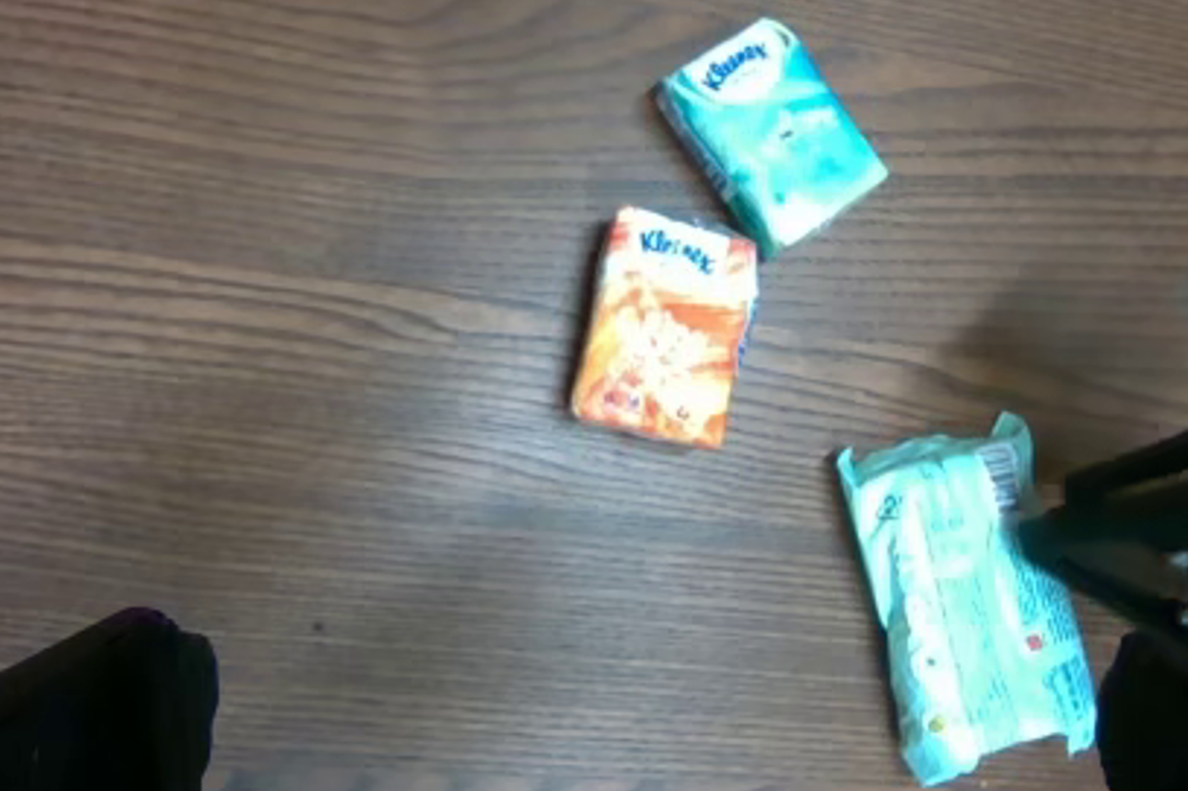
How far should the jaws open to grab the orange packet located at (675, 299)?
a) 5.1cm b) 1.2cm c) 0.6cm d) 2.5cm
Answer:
a
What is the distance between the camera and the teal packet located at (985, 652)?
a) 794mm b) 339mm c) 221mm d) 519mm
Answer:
b
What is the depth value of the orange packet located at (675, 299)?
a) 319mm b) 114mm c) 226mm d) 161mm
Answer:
a
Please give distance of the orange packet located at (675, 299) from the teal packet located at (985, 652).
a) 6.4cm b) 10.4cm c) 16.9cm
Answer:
c
